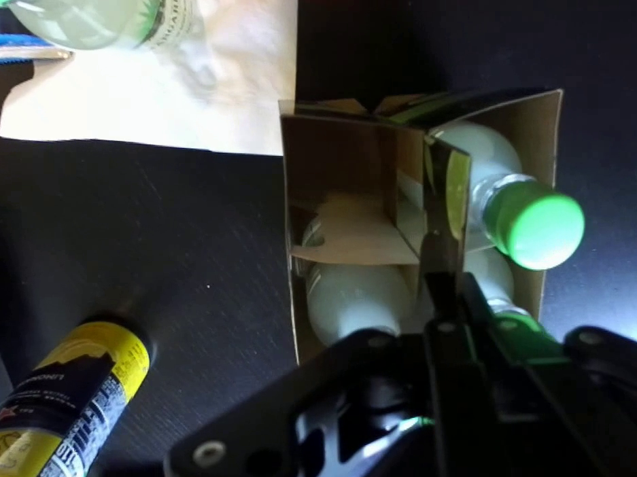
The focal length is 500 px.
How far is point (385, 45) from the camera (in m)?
0.292
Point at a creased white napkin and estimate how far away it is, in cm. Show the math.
Position in the image: (148, 109)
Endpoints: (35, 62), (294, 78)
Size in the image = √((294 − 35)² + (78 − 62)²) = 259 px
Actual size ≈ 14.4 cm
Distance = focal length × actual size / size in the image = 500 × 14.4 / 259 = 27.8 cm
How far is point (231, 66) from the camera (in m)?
0.283
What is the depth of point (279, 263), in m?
0.336
